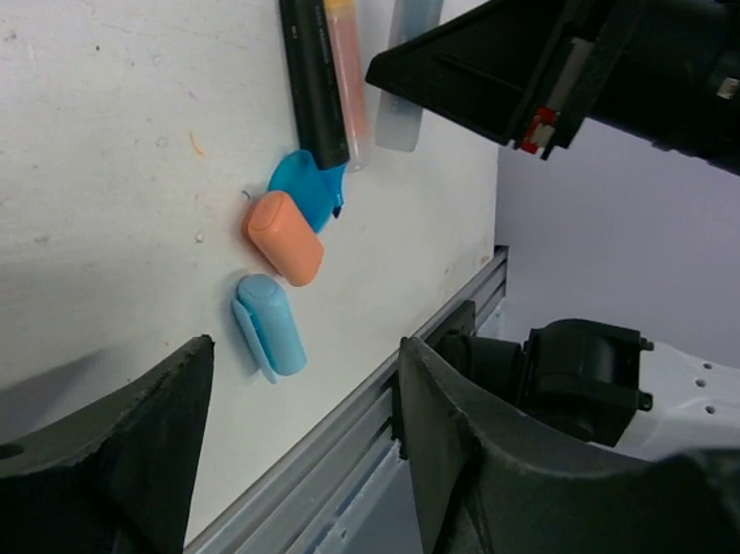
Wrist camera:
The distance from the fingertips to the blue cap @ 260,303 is fifty-four millimetres.
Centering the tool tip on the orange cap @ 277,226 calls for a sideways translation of sixteen millimetres to the left.
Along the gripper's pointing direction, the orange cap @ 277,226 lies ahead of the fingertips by sixty-one millimetres.
